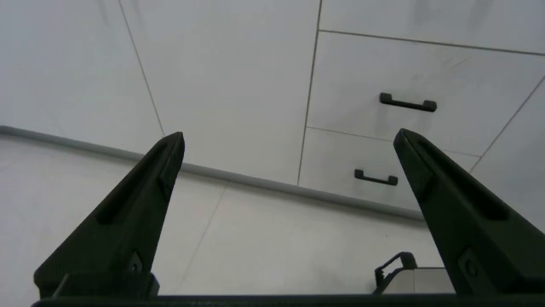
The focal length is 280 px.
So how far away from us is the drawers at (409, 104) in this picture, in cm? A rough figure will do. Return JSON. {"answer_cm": 52}
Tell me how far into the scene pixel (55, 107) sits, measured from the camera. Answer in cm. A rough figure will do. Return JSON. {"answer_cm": 80}
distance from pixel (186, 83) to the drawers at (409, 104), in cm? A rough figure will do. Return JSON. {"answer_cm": 47}
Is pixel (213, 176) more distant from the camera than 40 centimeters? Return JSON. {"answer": true}
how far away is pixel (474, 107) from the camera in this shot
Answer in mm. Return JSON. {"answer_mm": 515}
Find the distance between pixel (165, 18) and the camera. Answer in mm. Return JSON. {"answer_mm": 539}
